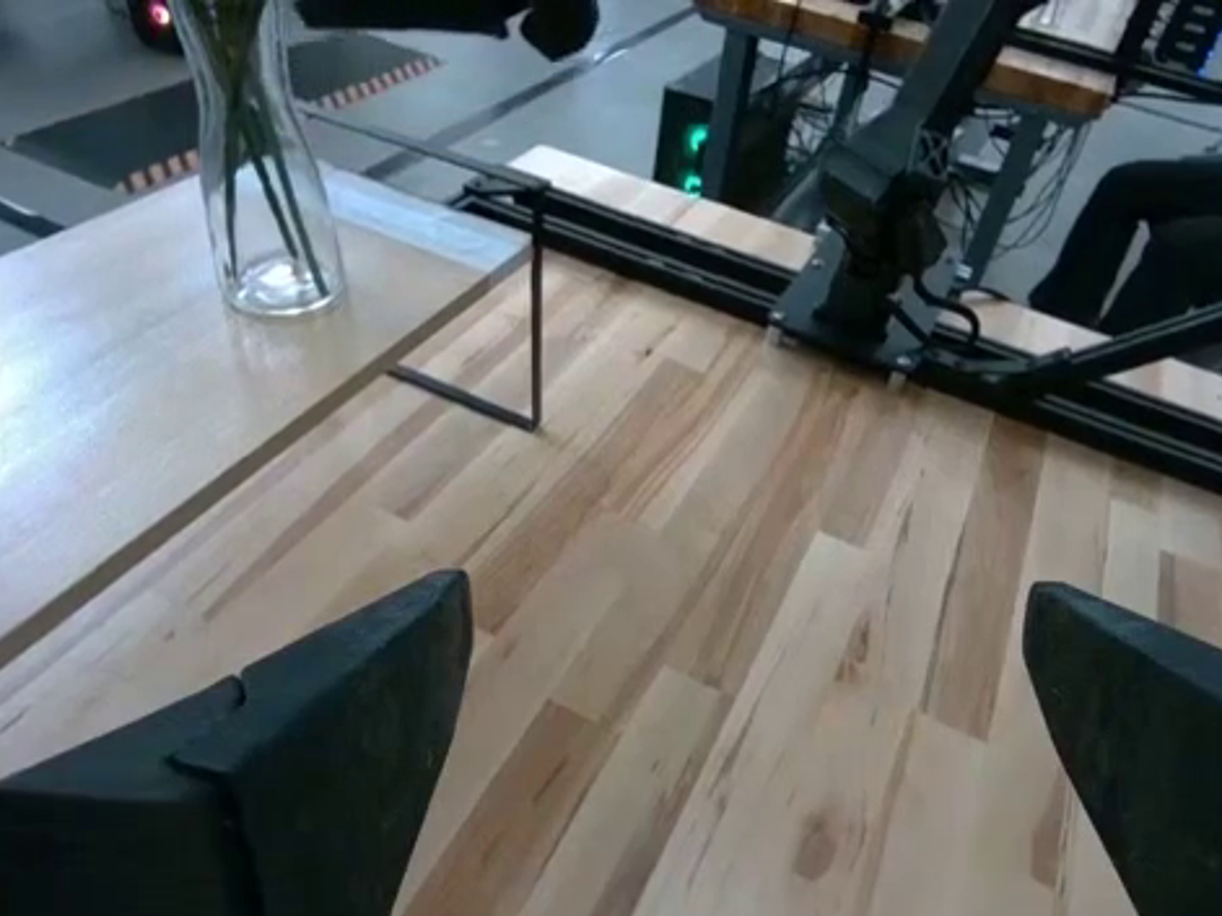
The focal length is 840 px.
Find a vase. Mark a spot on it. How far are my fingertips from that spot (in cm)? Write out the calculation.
Where the fingertips would meet: at (760, 621), depth: about 11.0 cm
Vase: at (276, 255), depth: about 39.7 cm
Forward = object depth - fingertip depth = 39.7 - 11.0 = 28.7 cm
Right of the fingertips: about -20.3 cm
Down from the fingertips: about -12.3 cm
Straight-line distance = sqrt(forward^2 + right^2 + down^2) = sqrt(28.7^2 + (-20.3)^2 + (-12.3)^2) = 37.2 cm
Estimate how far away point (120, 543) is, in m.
0.30
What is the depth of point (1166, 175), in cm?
218.5
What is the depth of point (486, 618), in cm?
47.7
